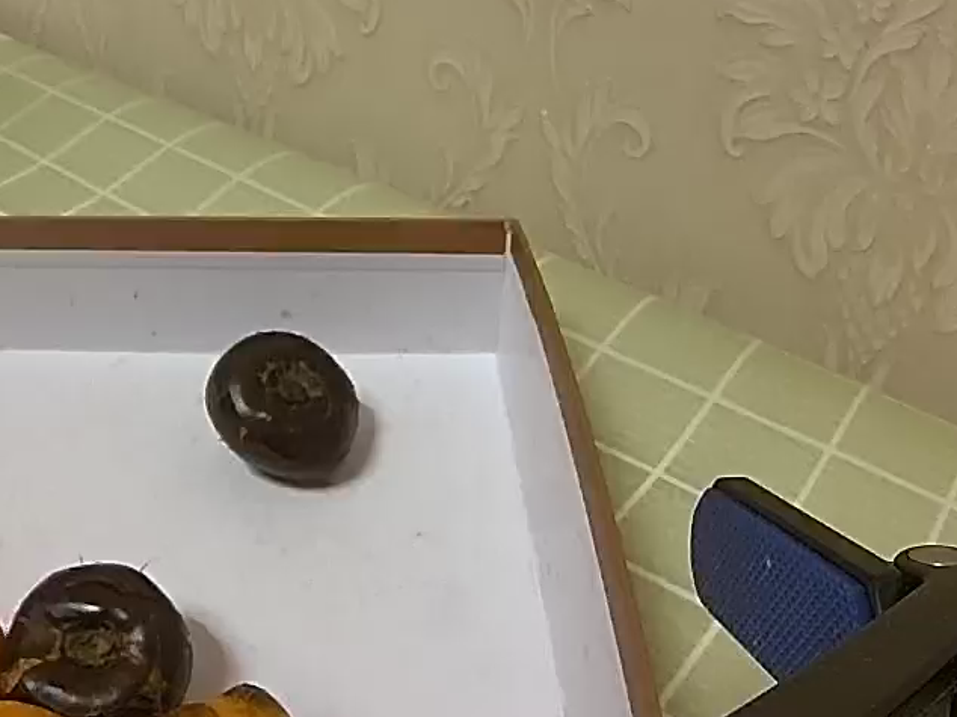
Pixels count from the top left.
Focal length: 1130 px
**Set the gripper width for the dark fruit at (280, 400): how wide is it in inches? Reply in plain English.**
The estimated width of the dark fruit at (280, 400) is 1.6 inches.

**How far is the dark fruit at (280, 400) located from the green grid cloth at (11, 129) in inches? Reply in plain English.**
The distance separating the dark fruit at (280, 400) and the green grid cloth at (11, 129) is roughly 9.2 inches.

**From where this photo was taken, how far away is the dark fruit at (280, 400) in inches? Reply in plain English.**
In camera coordinates, the dark fruit at (280, 400) has a depth of 10.9 inches.

